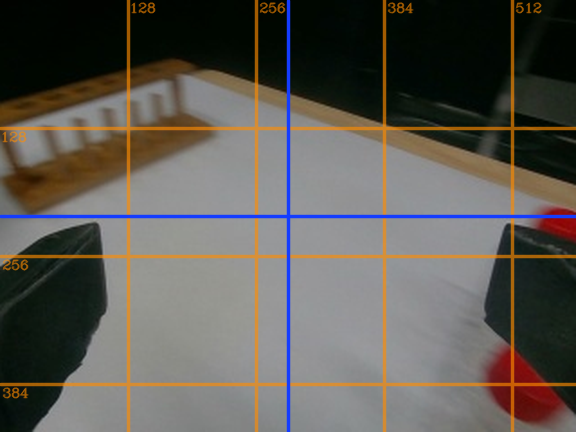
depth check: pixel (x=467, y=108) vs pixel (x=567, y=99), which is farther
Pixel (x=467, y=108).
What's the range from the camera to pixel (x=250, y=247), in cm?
About 34.1cm.
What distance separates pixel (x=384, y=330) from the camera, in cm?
About 28.4cm.
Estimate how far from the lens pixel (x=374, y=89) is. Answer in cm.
About 172.7cm.
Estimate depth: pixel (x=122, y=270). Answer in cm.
About 30.8cm.
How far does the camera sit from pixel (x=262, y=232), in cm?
About 35.8cm.
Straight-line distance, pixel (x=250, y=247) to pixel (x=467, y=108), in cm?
About 210.0cm.
